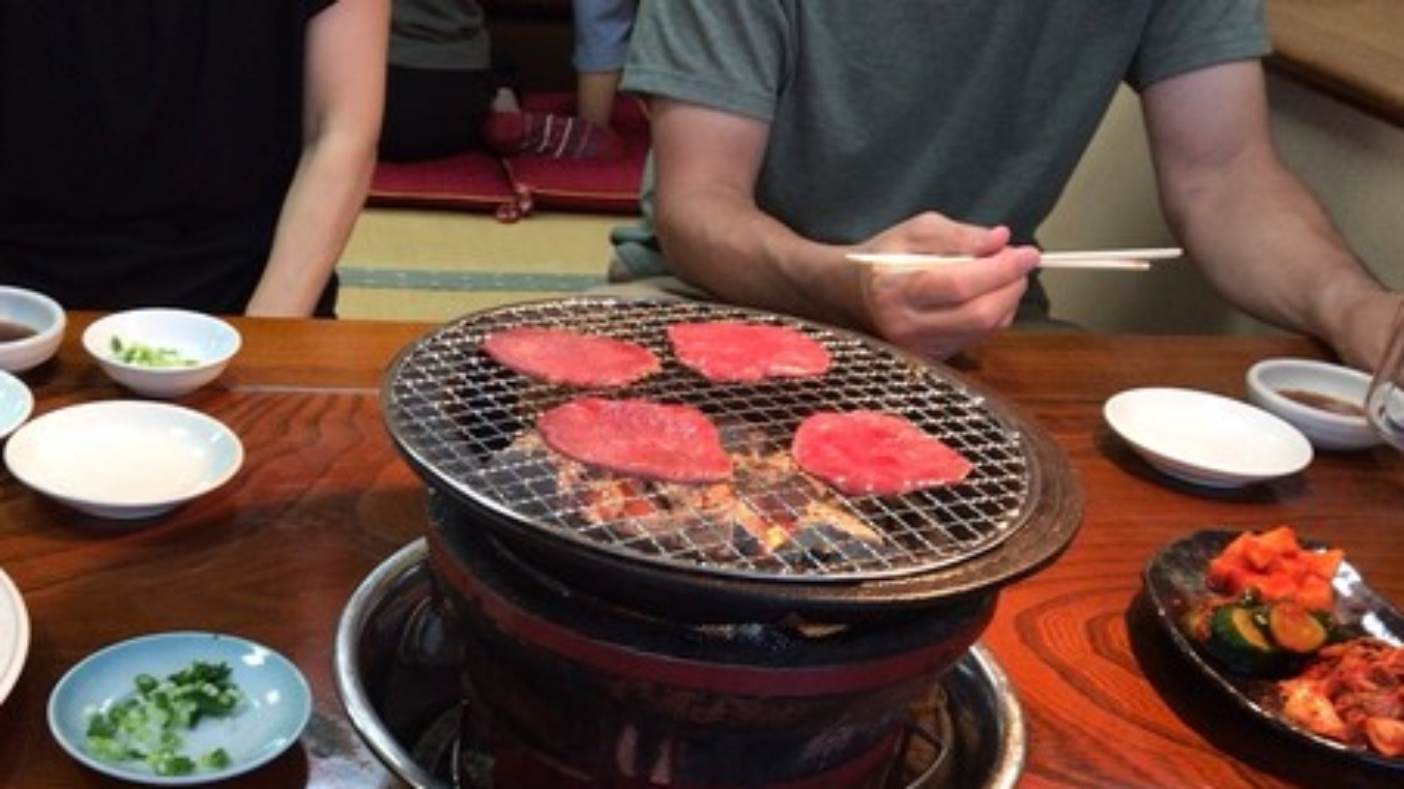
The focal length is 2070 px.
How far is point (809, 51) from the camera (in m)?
1.506
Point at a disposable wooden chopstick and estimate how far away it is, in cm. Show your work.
Location: (1048, 259)
Opposite edges: (849, 259), (1178, 256)
Apparent size = √((1178 - 849)² + (259 - 256)²) = 329 px
True size ≈ 19.3 cm
Distance from the camera = focal length · true size / apparent size = 2070 · 19.3 / 329 = 121.4 cm
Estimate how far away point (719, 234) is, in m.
1.452
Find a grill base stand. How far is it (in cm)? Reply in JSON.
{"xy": [430, 750], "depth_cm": 105.2}
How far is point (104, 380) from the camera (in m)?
1.218
